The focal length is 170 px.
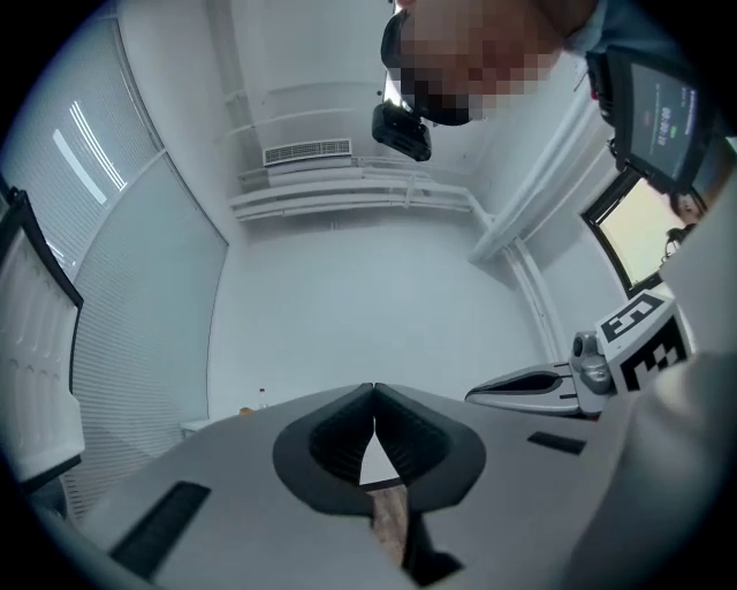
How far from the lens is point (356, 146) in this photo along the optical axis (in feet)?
5.78

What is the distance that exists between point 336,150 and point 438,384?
7.590ft

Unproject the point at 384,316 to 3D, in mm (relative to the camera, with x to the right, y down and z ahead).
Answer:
(104, 175, 1561)

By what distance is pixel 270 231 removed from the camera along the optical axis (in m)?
1.88

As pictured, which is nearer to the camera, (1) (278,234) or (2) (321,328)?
(2) (321,328)

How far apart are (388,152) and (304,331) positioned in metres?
2.20

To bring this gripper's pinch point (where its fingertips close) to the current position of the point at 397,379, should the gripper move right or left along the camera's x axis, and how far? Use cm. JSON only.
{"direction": "right", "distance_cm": 20.0}

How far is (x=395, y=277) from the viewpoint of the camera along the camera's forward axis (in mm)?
1752

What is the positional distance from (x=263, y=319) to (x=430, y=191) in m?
2.30

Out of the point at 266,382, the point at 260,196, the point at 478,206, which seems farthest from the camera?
the point at 478,206

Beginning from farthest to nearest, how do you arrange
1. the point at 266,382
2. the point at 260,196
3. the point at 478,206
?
the point at 478,206
the point at 260,196
the point at 266,382

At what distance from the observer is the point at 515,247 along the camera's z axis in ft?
5.30

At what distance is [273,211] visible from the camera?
163.9 cm

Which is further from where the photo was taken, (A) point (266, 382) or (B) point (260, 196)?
(B) point (260, 196)

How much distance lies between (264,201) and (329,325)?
1.53 m

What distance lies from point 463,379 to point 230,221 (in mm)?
2777

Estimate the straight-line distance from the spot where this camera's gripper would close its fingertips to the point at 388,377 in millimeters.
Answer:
1382

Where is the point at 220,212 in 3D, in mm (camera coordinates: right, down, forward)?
(-1478, -823, 1279)

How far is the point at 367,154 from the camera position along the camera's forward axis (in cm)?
187.5

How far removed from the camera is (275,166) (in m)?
1.34

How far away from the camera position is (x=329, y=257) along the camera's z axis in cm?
177.9

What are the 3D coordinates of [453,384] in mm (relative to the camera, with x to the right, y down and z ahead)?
(702, 763, 1351)

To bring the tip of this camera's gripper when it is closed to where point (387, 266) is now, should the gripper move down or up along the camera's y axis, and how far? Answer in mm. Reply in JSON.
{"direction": "up", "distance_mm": 370}

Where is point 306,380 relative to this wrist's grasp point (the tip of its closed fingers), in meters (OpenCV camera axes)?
(-0.531, 0.616, 1.154)

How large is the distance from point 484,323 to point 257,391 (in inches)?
85.32

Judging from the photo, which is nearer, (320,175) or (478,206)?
(320,175)

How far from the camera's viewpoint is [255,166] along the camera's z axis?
1.69 metres
